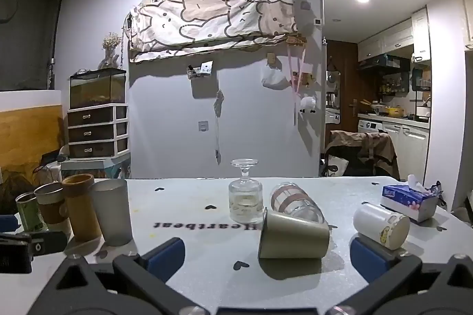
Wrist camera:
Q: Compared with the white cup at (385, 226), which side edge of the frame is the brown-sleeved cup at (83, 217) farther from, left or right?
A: right
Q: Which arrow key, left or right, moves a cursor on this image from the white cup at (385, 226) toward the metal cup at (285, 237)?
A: left
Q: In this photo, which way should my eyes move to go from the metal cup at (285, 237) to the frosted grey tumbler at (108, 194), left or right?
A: left
